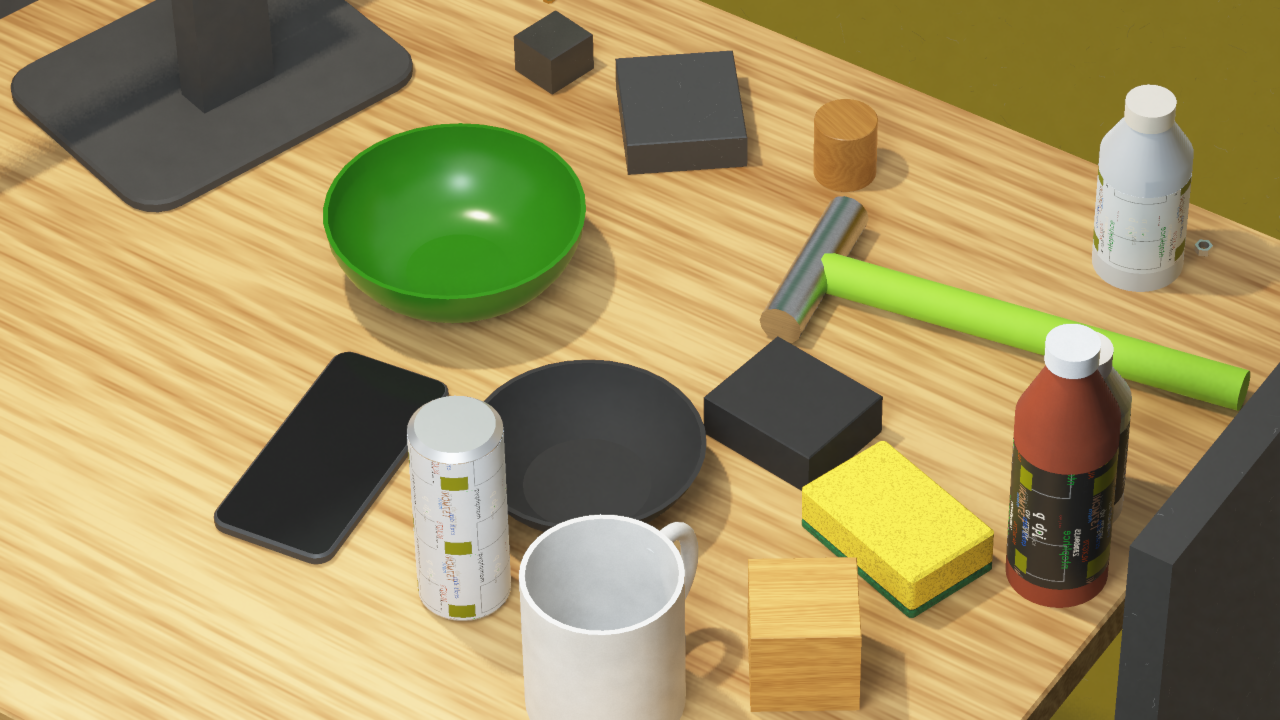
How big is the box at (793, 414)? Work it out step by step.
Real size: about 8.7 cm
Endpoints: (729, 377), (856, 452)
Size in pixels = sqrt((856 - 729)^2 + (452 - 377)^2) = 147 px
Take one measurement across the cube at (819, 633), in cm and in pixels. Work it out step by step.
Real size: about 6.1 cm
Endpoints: (748, 635), (860, 633)
Size in pixels = sqrt((860 - 748)^2 + (635 - 633)^2) = 112 px
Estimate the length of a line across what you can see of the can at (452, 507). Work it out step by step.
Real size: about 5.2 cm
Endpoints: (412, 510), (506, 505)
Size in pixels = sqrt((506 - 412)^2 + (510 - 505)^2) = 94 px
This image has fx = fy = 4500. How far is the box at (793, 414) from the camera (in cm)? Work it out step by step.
Distance = focal length * real size / size in pixels = 4500 * 8.7 / 147 = 266.3 cm
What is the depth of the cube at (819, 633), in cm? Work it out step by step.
Distance = focal length * real size / size in pixels = 4500 * 6.1 / 112 = 245.1 cm
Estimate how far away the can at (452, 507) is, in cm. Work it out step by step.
Distance = focal length * real size / size in pixels = 4500 * 5.2 / 94 = 248.9 cm
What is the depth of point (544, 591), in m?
2.483
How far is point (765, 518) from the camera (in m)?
2.603
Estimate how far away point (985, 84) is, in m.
4.289
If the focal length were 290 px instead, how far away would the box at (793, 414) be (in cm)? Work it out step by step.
Distance = focal length * real size / size in pixels = 290 * 8.7 / 147 = 17.2 cm
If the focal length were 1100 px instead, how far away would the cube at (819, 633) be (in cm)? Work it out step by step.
Distance = focal length * real size / size in pixels = 1100 * 6.1 / 112 = 59.9 cm
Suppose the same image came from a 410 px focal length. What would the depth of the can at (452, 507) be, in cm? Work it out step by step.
Distance = focal length * real size / size in pixels = 410 * 5.2 / 94 = 22.7 cm
